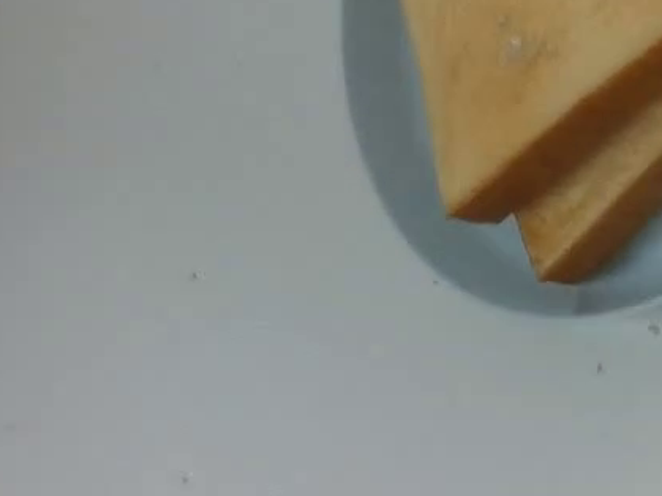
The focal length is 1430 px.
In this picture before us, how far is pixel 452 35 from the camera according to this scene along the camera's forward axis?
0.34 m

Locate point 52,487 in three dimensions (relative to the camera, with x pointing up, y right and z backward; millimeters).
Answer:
(-91, -105, -555)

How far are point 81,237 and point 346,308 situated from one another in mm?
175

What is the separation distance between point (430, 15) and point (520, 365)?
9.0 cm

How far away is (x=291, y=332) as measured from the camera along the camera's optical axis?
442 millimetres

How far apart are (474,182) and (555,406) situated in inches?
2.46

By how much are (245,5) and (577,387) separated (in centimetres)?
20.8

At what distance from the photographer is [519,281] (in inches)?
13.70

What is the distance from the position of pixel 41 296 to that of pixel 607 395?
0.31m

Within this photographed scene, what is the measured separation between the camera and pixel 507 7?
325mm

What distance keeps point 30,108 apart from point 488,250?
0.31 m

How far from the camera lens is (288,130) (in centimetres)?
45.8

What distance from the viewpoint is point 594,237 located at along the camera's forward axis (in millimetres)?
319

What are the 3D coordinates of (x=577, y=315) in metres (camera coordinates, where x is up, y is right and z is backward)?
(-0.016, 0.057, -0.327)

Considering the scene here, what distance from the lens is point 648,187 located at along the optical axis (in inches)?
12.26

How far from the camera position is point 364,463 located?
40.3cm

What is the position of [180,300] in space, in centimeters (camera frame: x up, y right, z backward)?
(-1.8, -5.1, -49.6)

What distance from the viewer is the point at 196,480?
473mm
